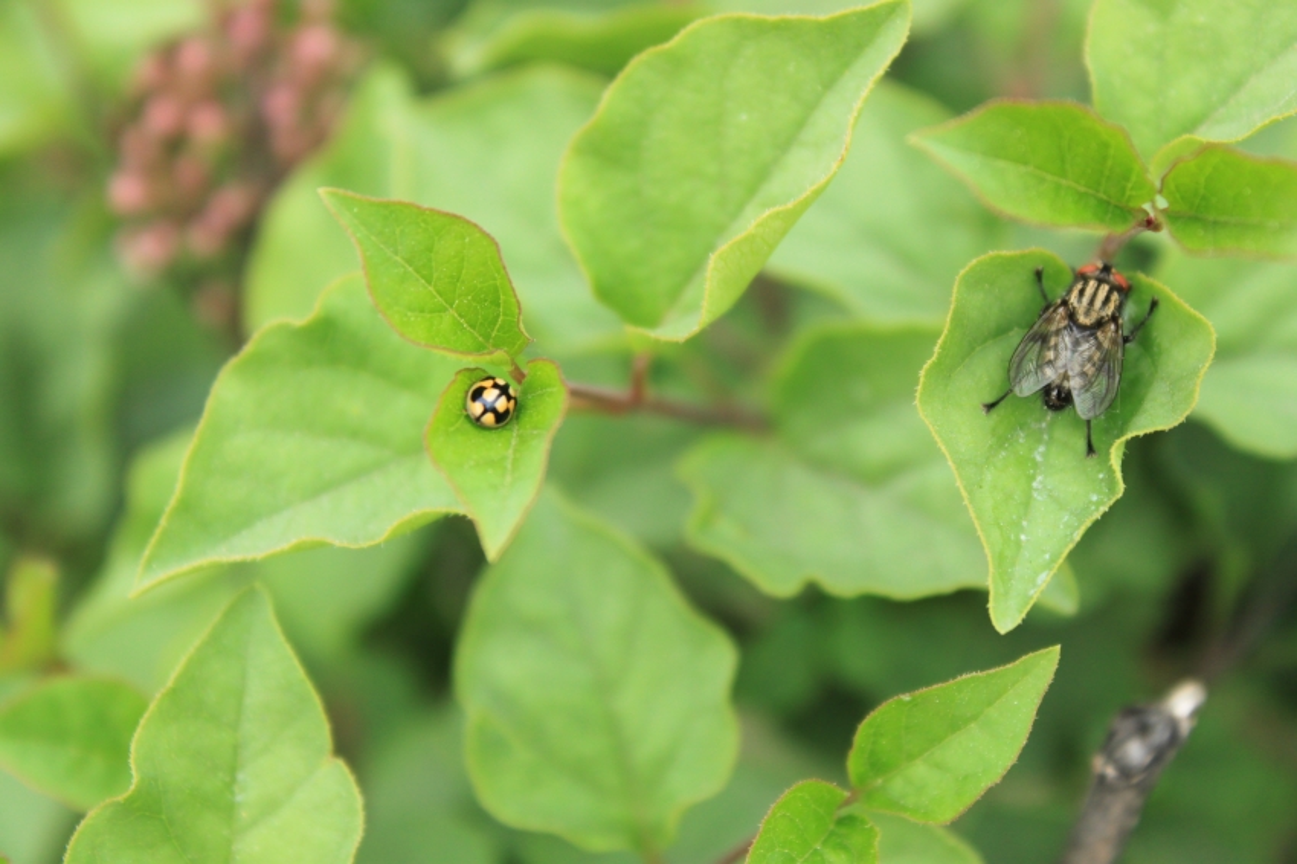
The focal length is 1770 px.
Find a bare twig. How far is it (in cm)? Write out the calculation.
Pixel: (658, 403)
Edges: (568, 386), (765, 422)
Size in the image = sqrt((765 - 568)^2 + (422 - 386)^2) = 200 px
True size: about 1.7 cm
Distance from the camera = focal length * true size / size in the image = 1770 * 1.7 / 200 = 15.0 cm
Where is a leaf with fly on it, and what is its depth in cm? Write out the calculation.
Pixel: (1035, 440)
Edges: (995, 626), (1065, 266)
Size in the image = sqrt((1065 - 995)^2 + (626 - 266)^2) = 367 px
True size: about 2.5 cm
Distance from the camera = focal length * true size / size in the image = 1770 * 2.5 / 367 = 12.1 cm
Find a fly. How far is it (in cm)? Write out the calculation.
Pixel: (1076, 345)
Edges: (1049, 408), (1111, 264)
Size in the image = sqrt((1111 - 1049)^2 + (408 - 264)^2) = 157 px
True size: about 1.1 cm
Distance from the camera = focal length * true size / size in the image = 1770 * 1.1 / 157 = 12.4 cm
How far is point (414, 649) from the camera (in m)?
0.205
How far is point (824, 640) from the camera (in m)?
0.185
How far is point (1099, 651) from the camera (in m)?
0.188
